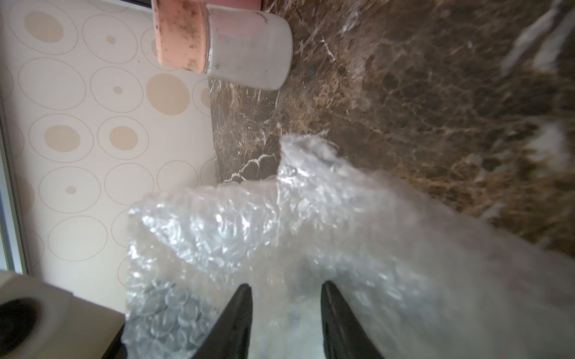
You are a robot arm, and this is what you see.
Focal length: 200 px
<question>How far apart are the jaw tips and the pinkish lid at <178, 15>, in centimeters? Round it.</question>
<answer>Close to 19 centimeters.</answer>
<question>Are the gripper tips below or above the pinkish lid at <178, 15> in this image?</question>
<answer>In the image, the gripper tips are below the pinkish lid at <178, 15>.</answer>
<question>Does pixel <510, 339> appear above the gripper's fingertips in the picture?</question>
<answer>No.</answer>
